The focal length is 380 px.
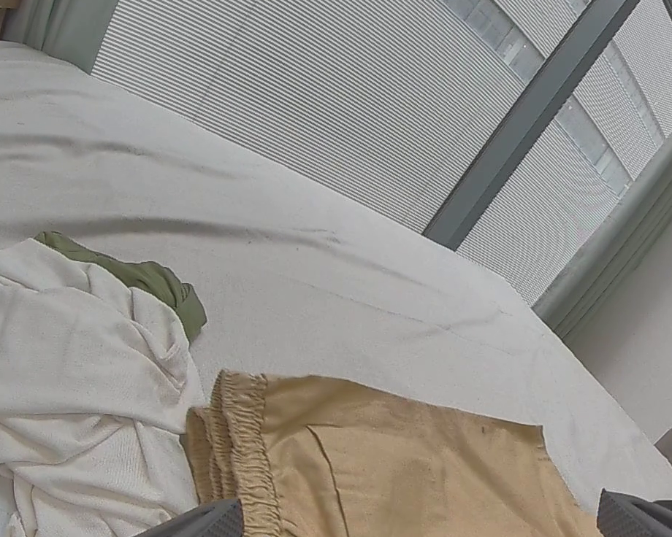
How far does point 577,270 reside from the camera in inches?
62.50

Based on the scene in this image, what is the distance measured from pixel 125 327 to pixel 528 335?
1.03m

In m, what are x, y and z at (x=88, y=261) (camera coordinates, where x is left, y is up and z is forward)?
(0.223, 0.011, 0.319)

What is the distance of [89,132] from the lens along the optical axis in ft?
1.92

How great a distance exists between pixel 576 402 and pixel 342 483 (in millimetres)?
781

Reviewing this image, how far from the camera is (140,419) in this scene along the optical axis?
0.21 m

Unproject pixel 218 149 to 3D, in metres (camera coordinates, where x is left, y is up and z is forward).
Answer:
(0.287, 0.287, 0.900)

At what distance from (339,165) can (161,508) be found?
1229 mm

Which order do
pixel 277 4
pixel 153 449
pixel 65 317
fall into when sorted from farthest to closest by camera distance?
pixel 277 4, pixel 65 317, pixel 153 449

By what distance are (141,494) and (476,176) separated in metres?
1.49

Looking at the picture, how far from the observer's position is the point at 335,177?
1.32 metres

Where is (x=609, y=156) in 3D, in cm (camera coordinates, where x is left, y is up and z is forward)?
(-121.0, 55.1, 141.3)

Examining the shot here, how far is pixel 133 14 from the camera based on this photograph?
91.4 cm

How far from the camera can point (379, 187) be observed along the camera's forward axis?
1391mm

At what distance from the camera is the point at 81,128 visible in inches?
22.66

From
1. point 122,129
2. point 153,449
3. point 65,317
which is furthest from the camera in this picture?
point 122,129

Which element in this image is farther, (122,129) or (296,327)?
(122,129)

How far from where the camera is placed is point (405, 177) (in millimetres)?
1400

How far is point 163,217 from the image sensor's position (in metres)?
0.49

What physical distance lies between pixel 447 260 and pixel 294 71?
2.555 ft

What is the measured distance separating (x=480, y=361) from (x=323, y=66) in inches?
38.71

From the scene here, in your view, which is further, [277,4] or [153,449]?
[277,4]
